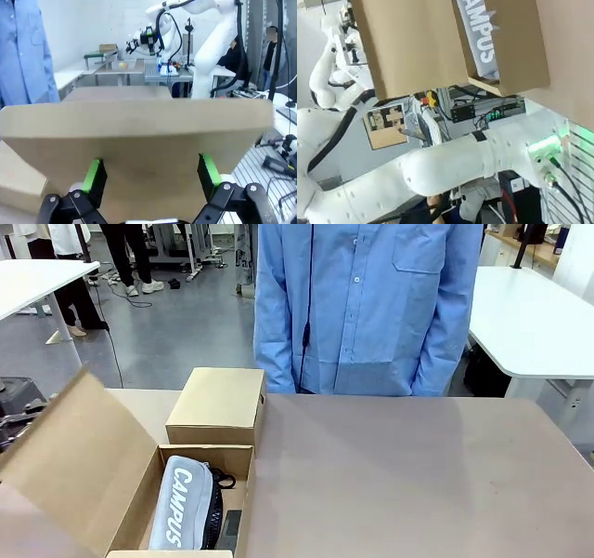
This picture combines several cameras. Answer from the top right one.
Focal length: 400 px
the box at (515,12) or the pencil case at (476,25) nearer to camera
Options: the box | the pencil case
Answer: the box
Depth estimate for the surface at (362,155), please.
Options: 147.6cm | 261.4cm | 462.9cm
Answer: 462.9cm
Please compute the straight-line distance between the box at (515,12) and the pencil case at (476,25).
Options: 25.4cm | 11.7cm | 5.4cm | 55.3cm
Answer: 11.7cm
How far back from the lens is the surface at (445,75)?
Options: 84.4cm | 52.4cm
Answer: 84.4cm
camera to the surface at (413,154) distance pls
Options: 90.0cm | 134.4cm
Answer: 90.0cm
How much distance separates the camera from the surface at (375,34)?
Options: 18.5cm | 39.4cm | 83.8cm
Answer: 83.8cm
